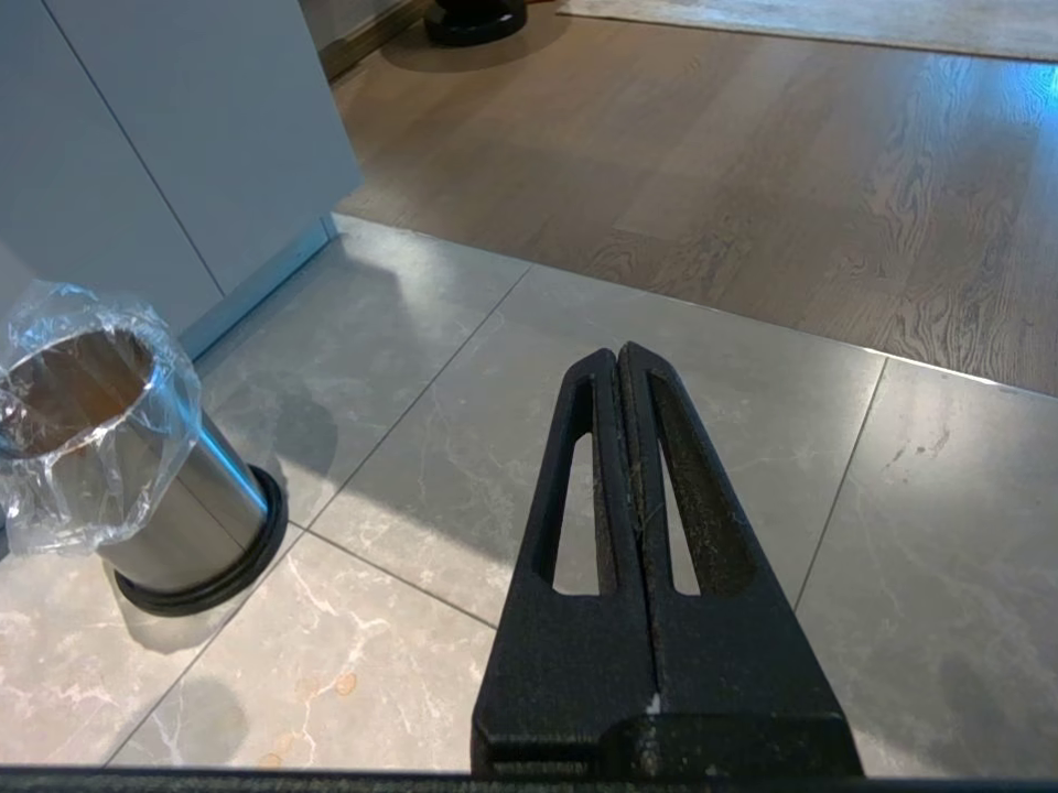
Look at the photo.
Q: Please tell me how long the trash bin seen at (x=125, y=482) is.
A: Approximately 38.7 cm
